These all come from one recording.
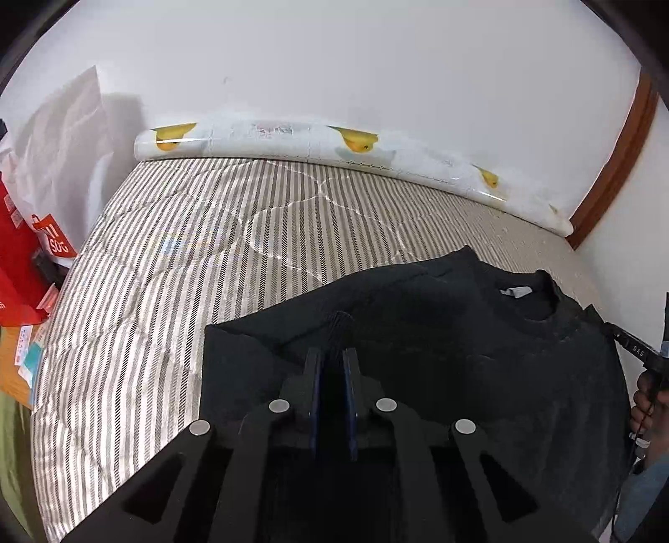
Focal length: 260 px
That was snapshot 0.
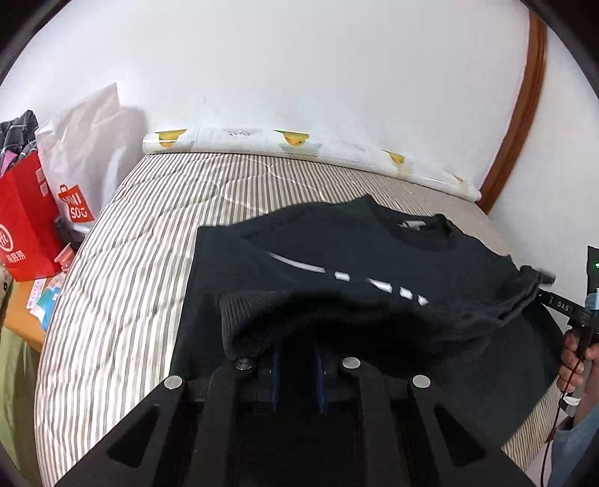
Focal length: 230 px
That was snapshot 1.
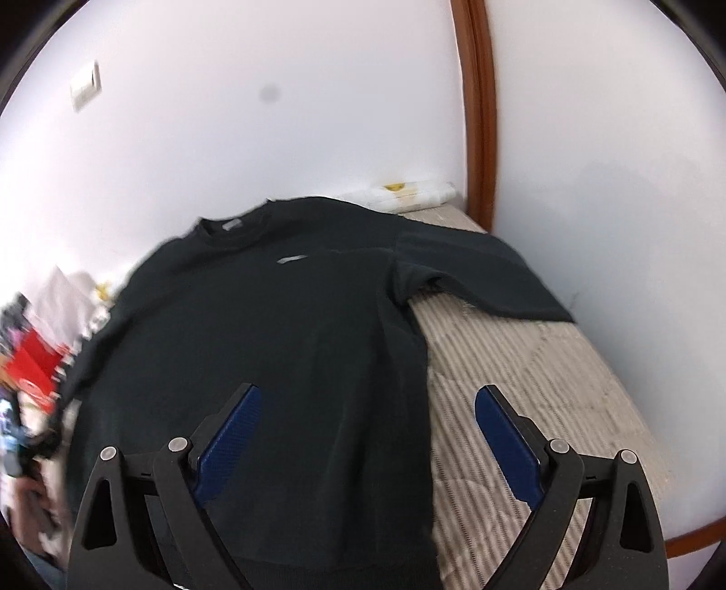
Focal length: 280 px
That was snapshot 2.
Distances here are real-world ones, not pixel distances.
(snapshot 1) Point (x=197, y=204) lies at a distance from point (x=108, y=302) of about 16.7 centimetres.
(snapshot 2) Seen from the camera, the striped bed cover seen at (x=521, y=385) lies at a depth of 24.7 centimetres.
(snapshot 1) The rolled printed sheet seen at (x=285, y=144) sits 39.2 centimetres from the camera.
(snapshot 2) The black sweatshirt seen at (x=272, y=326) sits 32.4 centimetres from the camera.
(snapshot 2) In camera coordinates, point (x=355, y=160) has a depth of 51.5 centimetres.
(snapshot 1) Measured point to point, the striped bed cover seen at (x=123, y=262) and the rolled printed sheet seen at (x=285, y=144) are 33.6 centimetres apart.
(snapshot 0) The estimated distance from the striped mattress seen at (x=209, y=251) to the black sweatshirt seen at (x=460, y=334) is 21.0 centimetres.
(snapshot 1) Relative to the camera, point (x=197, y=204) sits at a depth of 27.3 centimetres.
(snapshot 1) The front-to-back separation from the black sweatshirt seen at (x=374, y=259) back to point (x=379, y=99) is 14.4 centimetres.
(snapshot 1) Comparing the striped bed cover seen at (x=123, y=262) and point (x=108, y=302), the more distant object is the striped bed cover seen at (x=123, y=262).
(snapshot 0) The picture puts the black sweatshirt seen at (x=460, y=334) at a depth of 17.9 centimetres.
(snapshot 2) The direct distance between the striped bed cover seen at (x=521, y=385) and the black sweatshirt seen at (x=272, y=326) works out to 28.7 centimetres.
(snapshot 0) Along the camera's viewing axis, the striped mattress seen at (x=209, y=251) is 19.2 centimetres out.
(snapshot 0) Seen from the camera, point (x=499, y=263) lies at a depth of 27.6 centimetres.
